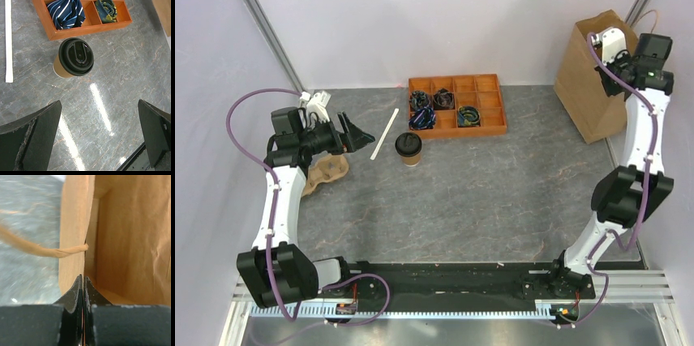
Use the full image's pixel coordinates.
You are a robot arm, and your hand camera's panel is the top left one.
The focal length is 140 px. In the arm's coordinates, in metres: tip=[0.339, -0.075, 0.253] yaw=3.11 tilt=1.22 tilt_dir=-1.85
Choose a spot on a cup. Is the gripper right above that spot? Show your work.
Cup: pixel (75, 59)
Where the gripper would land: (45, 114)
Error right in the image ≈ 0.028 m
Error up in the image ≈ 0.118 m
Image right, in the arm's axes = (cos(yaw), sin(yaw)) = (cos(3.11), sin(3.11)) = (-1.000, 0.032)
Image up, in the arm's axes = (-sin(yaw), cos(yaw)) = (-0.032, -1.000)
Move = error right * image right + error up * image up = 0.028 * (-1.000, 0.032) + 0.118 * (-0.032, -1.000) = (-0.032, -0.117) m
Goal = tip + move = (0.339, -0.075) + (-0.032, -0.117) = (0.307, -0.192) m
Length of the move = sqrt((-0.032)^2 + (-0.117)^2) = 0.121 m
Lined up (within 0.02 m)? 0.121 >= 0.02, so no
